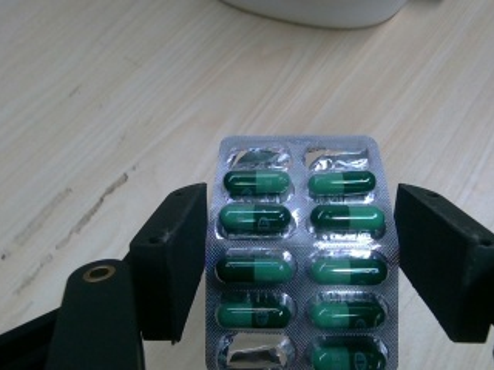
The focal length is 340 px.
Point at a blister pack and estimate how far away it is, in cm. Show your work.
Position in the image: (301, 244)
Opposite edges: (207, 252), (397, 252)
Apparent size = 397 - 207 = 190 px
Physical size ≈ 4.9 cm
Depth = focal length × physical size / apparent size = 340 × 4.9 / 190 = 8.8 cm
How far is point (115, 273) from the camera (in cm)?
6.5
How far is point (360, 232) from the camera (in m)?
0.086
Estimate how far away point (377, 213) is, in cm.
8.6
